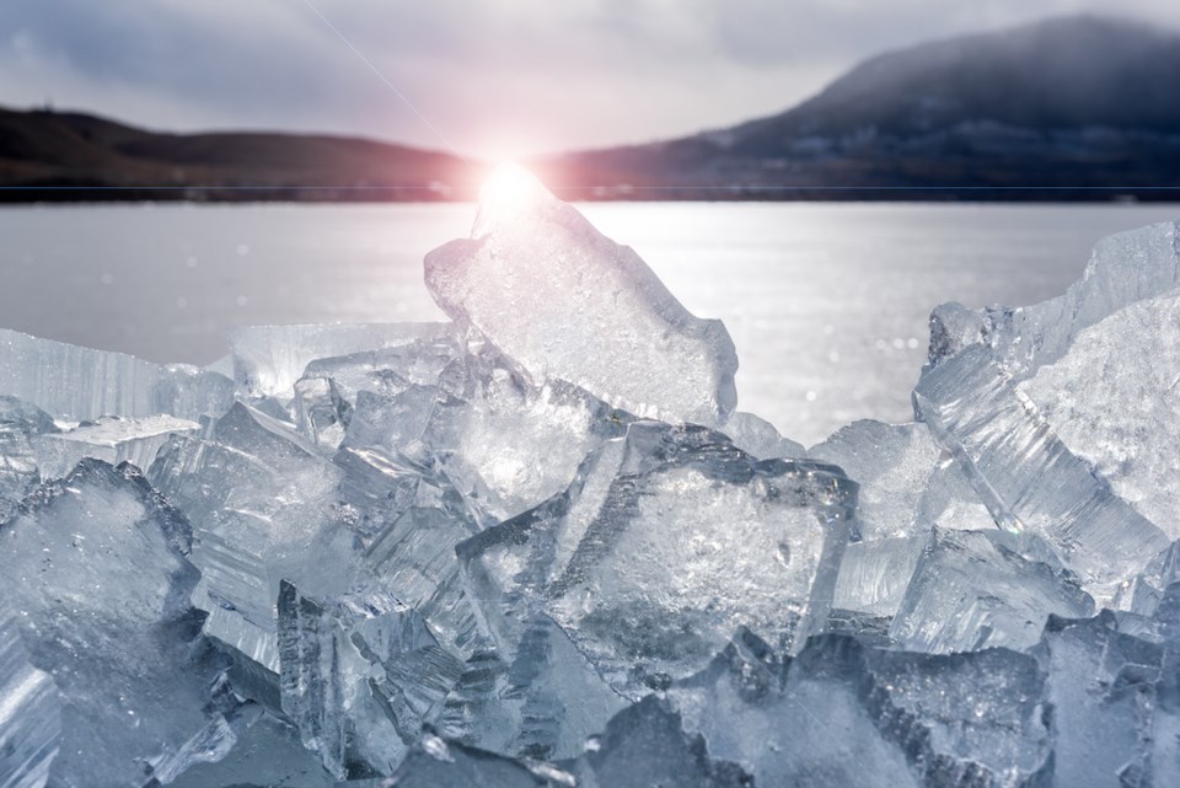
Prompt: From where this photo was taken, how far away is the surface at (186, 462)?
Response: Depth: 1.452 metres.

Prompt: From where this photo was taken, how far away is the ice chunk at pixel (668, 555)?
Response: Depth: 1.285 metres.

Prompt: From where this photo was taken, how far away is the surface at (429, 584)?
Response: Depth: 1.360 metres.

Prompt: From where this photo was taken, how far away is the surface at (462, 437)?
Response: Depth: 1.497 metres.

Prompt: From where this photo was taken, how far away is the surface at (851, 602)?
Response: Depth: 1.425 metres.

